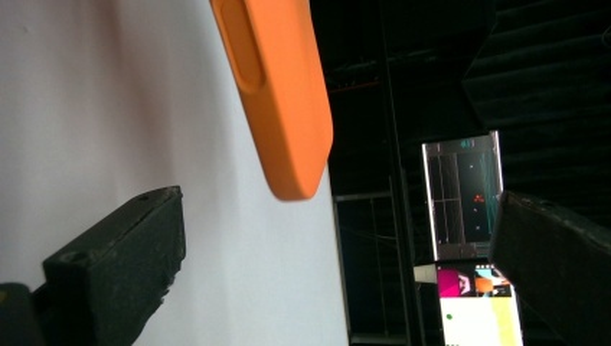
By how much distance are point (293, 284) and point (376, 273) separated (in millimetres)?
1592

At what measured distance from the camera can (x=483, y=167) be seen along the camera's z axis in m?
1.36

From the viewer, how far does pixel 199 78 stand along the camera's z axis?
0.19m

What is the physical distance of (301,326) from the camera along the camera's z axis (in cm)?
29.9

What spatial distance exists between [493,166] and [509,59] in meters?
0.56

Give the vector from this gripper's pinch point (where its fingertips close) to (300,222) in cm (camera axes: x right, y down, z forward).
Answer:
(-1.4, 4.7, 22.2)

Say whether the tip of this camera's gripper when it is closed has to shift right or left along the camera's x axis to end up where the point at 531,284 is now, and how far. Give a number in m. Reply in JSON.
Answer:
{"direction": "right", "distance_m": 0.047}

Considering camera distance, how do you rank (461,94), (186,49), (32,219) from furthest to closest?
(461,94) → (186,49) → (32,219)

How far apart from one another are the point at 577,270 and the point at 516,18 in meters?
1.86

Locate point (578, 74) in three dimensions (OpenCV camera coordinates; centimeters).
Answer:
(124.4, -44.9, 141.5)

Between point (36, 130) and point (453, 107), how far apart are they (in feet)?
5.44

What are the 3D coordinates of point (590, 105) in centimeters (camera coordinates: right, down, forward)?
(129.6, -30.4, 141.6)

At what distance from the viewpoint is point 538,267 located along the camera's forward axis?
7.4cm

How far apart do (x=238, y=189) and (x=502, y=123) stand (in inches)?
65.17

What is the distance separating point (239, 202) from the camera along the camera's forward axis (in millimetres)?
219

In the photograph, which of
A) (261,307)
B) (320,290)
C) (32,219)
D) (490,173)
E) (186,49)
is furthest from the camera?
(490,173)

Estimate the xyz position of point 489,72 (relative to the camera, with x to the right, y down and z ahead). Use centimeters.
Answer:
(89.9, -48.9, 152.0)

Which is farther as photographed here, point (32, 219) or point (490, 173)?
point (490, 173)

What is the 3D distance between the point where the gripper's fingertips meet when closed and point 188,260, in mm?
93

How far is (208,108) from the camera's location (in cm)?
19.6

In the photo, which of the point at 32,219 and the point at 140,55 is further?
the point at 140,55

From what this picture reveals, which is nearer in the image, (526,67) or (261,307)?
(261,307)

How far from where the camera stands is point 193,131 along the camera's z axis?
0.590 ft

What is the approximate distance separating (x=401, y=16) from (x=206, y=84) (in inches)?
47.16

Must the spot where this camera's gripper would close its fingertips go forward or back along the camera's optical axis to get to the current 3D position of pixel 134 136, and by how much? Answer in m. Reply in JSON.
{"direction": "forward", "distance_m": 0.026}

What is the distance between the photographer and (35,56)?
10.4cm

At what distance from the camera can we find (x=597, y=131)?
141.6 centimetres
